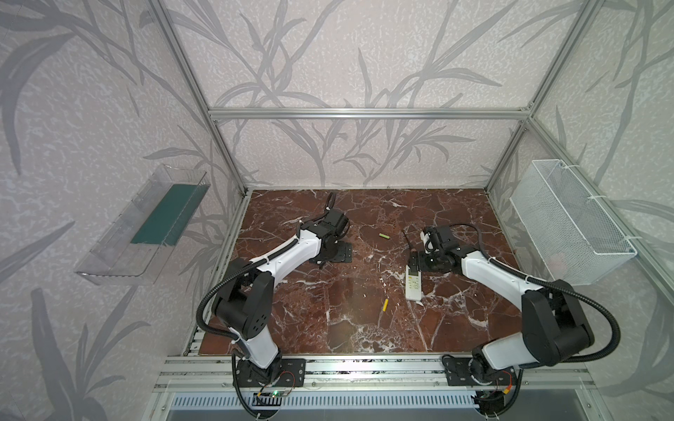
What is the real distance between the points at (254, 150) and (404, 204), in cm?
70.4
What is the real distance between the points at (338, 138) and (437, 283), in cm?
69.5
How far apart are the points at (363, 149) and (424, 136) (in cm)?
26.2
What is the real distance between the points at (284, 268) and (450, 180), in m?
1.003
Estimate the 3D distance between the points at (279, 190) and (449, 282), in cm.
86.4
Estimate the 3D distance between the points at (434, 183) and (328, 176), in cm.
52.6
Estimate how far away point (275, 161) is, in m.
1.170
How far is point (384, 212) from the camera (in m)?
1.159
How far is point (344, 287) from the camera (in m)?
0.936
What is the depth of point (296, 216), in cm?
114.7
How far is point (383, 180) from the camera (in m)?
1.265
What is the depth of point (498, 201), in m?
1.237
